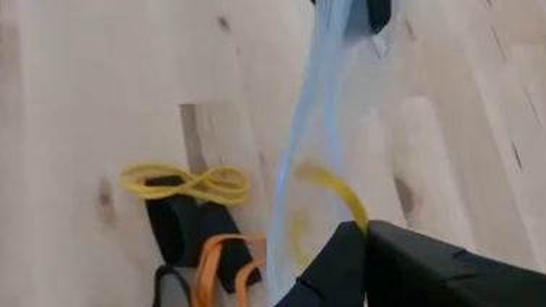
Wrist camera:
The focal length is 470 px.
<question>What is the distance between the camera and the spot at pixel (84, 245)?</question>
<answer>0.276 m</answer>
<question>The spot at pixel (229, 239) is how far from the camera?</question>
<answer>0.274 m</answer>
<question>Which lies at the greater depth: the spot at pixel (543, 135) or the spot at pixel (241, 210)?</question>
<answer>The spot at pixel (543, 135)</answer>
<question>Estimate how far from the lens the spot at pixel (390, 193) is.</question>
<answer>0.309 m</answer>
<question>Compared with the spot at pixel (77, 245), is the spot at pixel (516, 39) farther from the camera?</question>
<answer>Yes</answer>
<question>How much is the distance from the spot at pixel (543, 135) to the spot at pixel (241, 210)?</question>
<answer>0.235 m</answer>
